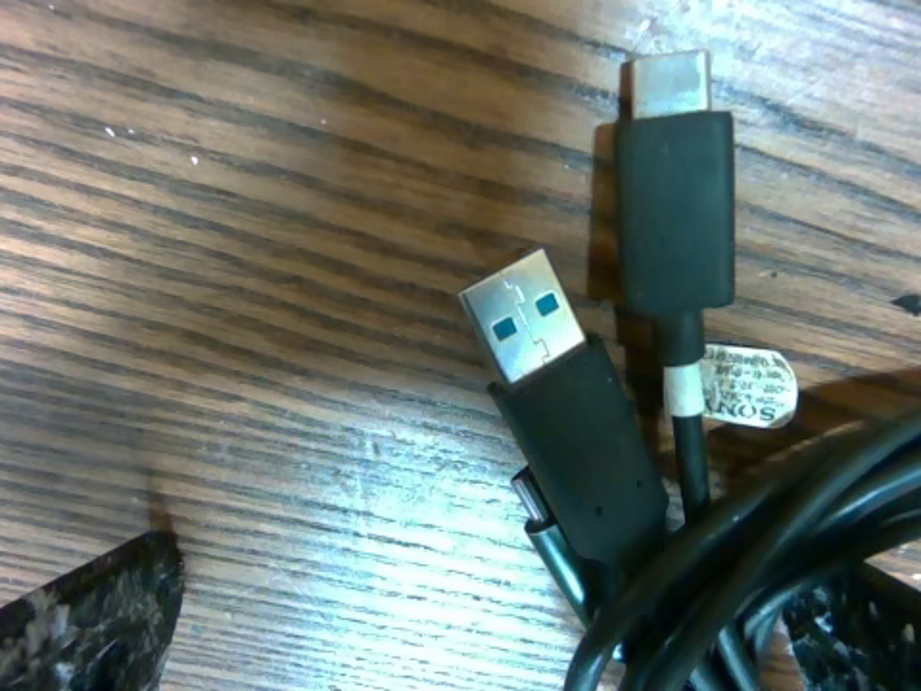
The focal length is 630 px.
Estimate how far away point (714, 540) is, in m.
0.080
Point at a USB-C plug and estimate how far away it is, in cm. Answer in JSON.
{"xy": [672, 173], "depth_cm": 6.9}
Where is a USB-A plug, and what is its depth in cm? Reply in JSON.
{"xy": [530, 329], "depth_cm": 7.6}
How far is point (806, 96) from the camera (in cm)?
7.0
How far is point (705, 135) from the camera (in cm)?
6.7
